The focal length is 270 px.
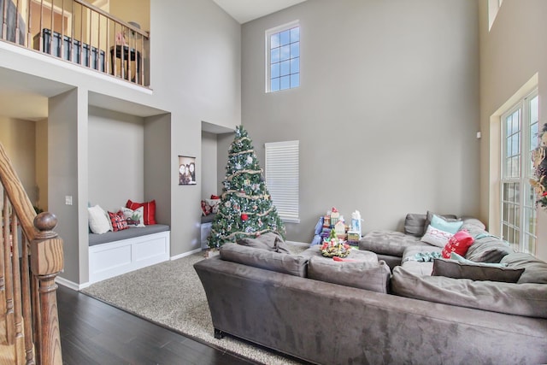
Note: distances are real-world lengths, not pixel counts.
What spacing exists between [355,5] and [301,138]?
9.01 ft

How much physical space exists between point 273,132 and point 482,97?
12.4 ft

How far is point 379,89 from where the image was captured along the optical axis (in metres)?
4.96

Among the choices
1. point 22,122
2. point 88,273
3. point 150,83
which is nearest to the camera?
point 88,273

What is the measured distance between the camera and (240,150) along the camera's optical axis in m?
4.95

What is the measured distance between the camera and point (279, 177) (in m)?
6.02

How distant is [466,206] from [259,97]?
4.63m

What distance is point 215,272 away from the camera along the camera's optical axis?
7.37 feet

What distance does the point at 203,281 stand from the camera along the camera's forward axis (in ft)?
7.75

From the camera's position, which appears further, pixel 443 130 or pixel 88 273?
pixel 443 130

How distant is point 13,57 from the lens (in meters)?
2.92

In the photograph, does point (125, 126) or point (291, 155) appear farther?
point (291, 155)

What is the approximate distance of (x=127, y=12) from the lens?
483cm

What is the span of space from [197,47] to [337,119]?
3.11 metres

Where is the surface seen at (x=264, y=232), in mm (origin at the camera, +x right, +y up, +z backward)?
(-167, -922, -4938)

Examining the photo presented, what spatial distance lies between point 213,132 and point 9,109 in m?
3.61

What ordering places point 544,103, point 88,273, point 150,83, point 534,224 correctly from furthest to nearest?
1. point 150,83
2. point 88,273
3. point 534,224
4. point 544,103

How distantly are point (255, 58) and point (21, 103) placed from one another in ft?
14.6

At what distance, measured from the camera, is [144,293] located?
3363mm

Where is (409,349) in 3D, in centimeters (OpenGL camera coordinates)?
(82, -100, -159)

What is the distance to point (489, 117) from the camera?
3.78 m

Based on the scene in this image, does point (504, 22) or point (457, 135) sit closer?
point (504, 22)

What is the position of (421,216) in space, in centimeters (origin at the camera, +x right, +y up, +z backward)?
(252, -58, -451)
